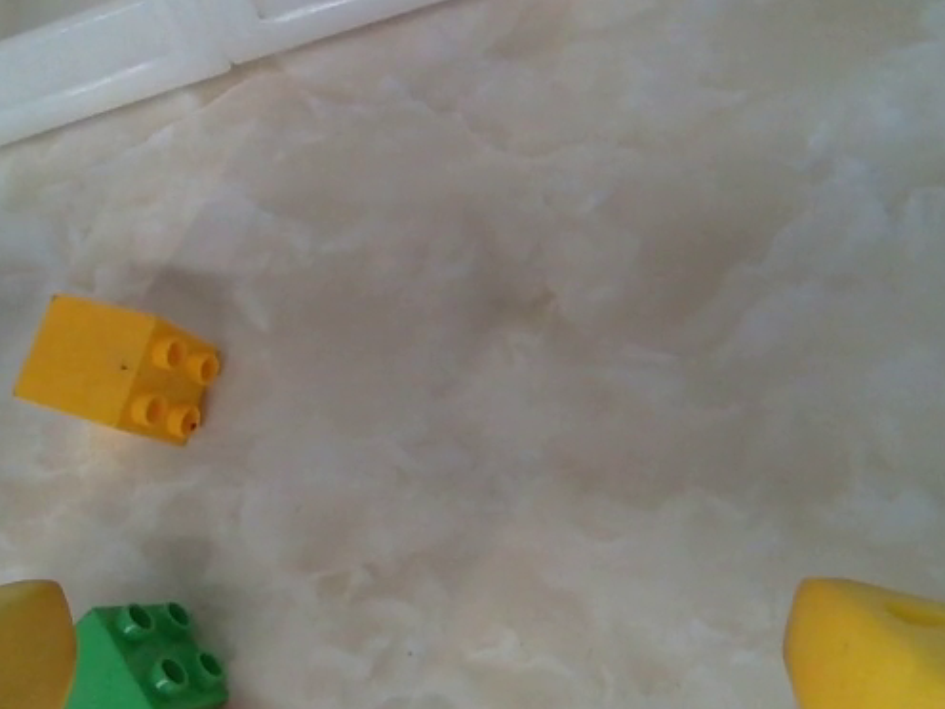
Q1. A scanner reads this picture one horizontal line at a time, beginning with the bottom line. Which of the green lego at (143, 681) or the yellow lego at (113, 366) does it reach first?
A1. the green lego

Q2. If the robot turns its camera a little to the right, does the yellow lego at (113, 366) move toward the middle of the view?
A2. no

